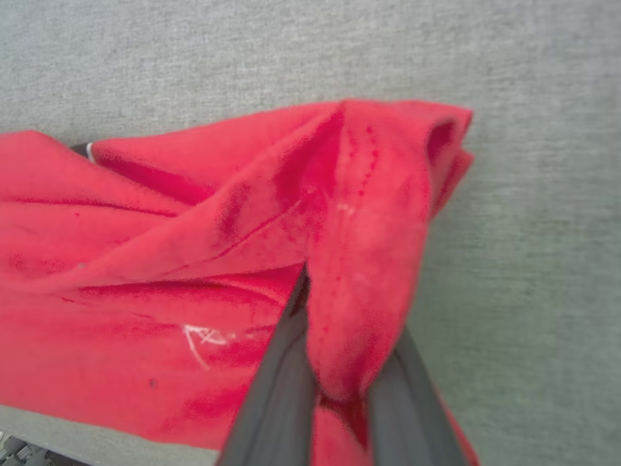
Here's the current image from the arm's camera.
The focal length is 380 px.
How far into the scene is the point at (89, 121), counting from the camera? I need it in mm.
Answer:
That's 168 mm.
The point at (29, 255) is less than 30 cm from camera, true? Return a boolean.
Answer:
true
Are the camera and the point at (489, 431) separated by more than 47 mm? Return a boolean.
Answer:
true
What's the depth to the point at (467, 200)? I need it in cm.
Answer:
11.3 cm, roughly.
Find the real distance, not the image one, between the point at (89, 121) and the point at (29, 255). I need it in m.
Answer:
It comes to 0.063 m.
